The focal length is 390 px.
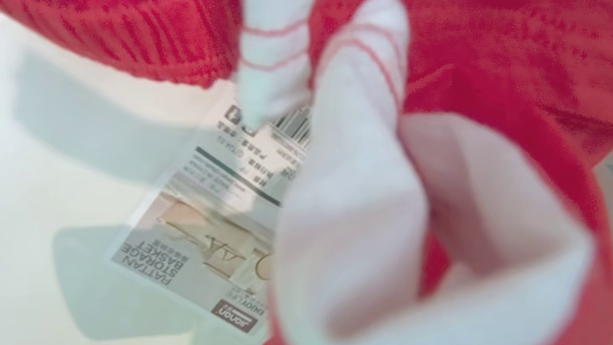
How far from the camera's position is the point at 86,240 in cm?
15.0

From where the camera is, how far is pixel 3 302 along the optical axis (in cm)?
15.2

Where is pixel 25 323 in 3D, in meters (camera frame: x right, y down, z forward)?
(-0.102, 0.056, 0.155)

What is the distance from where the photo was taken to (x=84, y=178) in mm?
144

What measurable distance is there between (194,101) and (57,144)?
46 mm

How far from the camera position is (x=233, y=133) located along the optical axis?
14.2 centimetres

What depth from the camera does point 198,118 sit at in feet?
0.46

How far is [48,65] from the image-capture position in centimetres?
13.0

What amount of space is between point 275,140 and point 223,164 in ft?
0.07

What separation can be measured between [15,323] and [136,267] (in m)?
0.05

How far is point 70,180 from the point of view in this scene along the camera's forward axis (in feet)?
0.47

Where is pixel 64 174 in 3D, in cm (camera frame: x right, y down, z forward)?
(-8.0, 0.1, 14.3)

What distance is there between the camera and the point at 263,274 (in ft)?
0.52

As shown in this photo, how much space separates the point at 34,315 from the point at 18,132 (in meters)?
0.07
